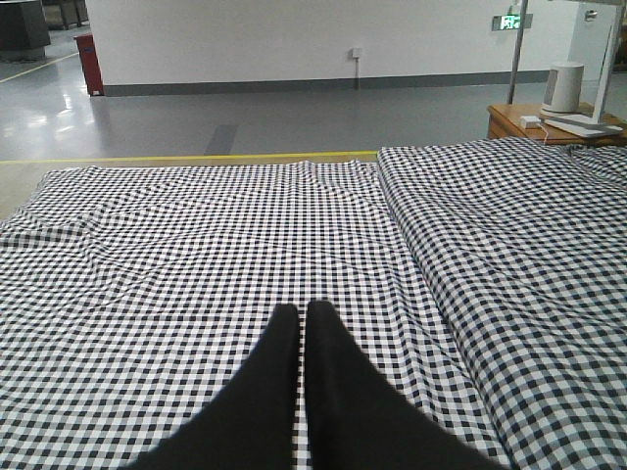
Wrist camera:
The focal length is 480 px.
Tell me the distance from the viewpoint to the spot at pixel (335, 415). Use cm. 7
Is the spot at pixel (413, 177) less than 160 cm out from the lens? yes
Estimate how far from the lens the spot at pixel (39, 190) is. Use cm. 139
